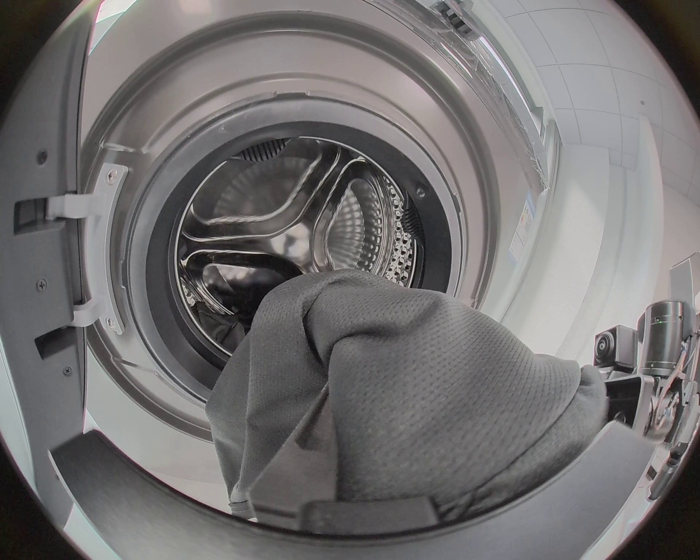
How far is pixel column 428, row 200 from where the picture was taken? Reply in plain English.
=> The depth of pixel column 428, row 200 is 16.6 centimetres.
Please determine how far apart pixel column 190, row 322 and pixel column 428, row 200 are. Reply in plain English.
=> Taking depth into account, pixel column 190, row 322 and pixel column 428, row 200 are 28.2 centimetres apart.
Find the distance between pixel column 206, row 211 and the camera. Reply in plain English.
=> The camera is separated from pixel column 206, row 211 by 31.8 centimetres.
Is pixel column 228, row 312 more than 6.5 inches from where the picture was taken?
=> yes
